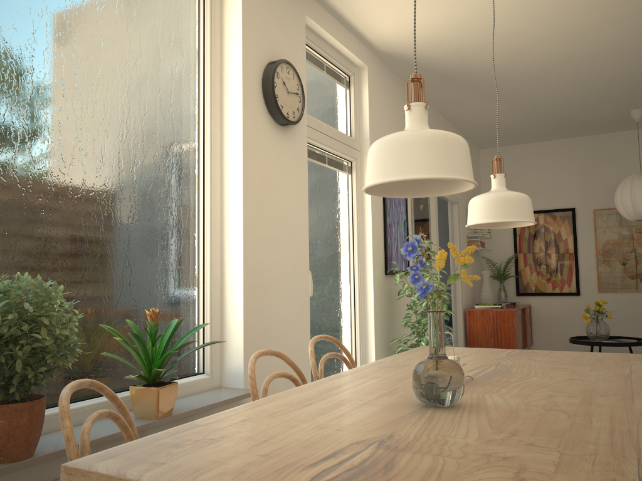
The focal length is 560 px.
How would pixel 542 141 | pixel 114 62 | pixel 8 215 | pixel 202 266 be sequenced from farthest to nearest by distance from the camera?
1. pixel 542 141
2. pixel 202 266
3. pixel 114 62
4. pixel 8 215

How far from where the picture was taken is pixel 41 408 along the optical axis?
1678 mm

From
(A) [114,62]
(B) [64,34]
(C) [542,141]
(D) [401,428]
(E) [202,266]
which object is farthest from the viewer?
(C) [542,141]

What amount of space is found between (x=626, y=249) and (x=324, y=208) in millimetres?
4840

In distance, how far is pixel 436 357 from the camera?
4.07 ft

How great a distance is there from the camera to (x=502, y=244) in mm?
7612

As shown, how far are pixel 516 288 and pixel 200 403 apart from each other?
595 centimetres

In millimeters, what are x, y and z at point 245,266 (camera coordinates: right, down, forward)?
(-382, 152, 2810)

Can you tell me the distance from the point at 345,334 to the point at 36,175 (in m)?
2.54

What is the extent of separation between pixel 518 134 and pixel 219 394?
18.9 ft

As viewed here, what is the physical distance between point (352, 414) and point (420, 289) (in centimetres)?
32

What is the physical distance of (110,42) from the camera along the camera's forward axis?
2353 mm

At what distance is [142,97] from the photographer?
2492mm

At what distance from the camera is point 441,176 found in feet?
3.33

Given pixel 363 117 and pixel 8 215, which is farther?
pixel 363 117

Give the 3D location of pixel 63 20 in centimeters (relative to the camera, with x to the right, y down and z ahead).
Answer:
(-100, -84, 215)

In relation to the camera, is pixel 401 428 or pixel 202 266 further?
pixel 202 266

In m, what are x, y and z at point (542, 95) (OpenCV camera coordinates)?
(2.23, -1.42, 5.60)

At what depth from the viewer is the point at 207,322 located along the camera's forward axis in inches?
109

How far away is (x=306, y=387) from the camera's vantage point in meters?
1.50

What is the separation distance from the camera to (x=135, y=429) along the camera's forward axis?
1.40 m

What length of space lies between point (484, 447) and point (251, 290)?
6.62 ft

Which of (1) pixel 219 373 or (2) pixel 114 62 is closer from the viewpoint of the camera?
(2) pixel 114 62
